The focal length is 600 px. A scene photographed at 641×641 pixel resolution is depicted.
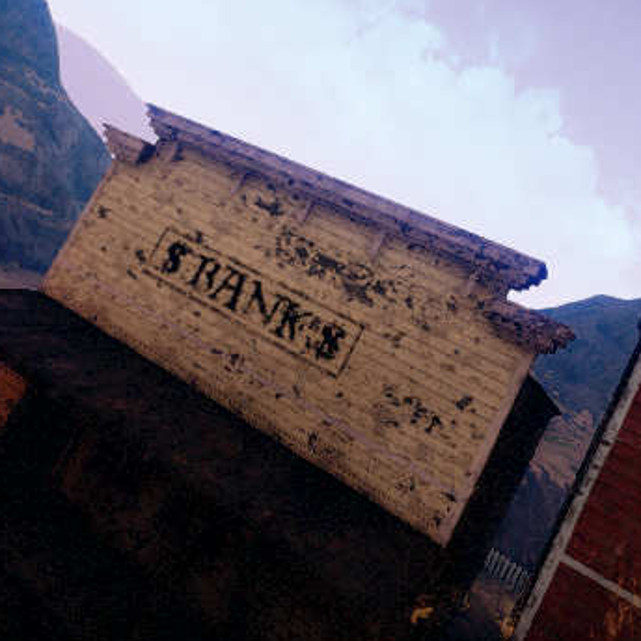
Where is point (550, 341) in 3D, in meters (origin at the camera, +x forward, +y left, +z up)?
(9.00, -3.62, -0.32)

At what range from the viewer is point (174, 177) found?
1300cm

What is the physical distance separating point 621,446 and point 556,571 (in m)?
2.07

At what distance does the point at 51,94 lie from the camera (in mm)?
56251

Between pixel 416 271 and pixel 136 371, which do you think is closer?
pixel 416 271

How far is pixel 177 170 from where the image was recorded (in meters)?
13.0

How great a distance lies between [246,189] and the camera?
1218 cm

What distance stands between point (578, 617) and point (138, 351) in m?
9.05

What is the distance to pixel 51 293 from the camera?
13.7m

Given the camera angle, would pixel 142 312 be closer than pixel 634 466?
No

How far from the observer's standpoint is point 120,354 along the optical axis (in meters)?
12.0

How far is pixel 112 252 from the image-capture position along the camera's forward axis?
522 inches

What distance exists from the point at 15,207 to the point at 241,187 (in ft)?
113

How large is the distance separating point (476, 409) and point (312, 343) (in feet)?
10.4

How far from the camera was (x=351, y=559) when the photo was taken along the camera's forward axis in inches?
322

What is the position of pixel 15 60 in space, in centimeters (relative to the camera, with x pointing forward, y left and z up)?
(5576, 2691, 2349)

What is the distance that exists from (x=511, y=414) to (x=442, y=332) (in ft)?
5.85

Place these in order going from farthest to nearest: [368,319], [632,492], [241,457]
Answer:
1. [368,319]
2. [241,457]
3. [632,492]

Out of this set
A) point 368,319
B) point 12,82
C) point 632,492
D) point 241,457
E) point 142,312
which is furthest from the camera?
point 12,82

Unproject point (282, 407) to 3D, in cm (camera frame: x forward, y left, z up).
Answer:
(1092, 62, -150)

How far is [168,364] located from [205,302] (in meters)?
1.37

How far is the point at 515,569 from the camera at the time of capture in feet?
85.2

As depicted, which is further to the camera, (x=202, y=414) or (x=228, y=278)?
(x=228, y=278)
